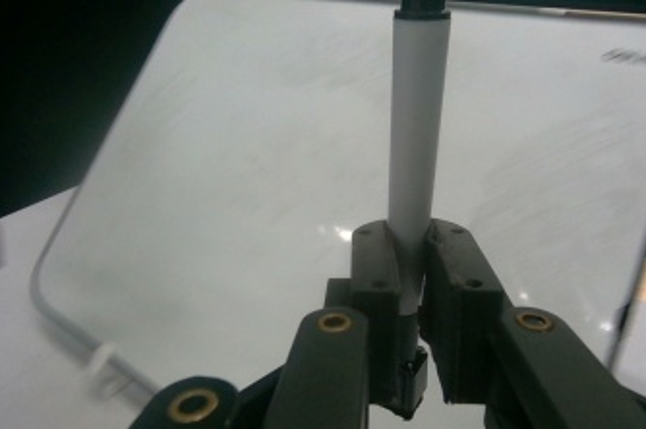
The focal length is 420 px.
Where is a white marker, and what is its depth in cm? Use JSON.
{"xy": [416, 145], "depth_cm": 9.1}
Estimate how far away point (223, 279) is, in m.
0.27
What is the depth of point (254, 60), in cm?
31.8
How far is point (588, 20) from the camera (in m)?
0.23
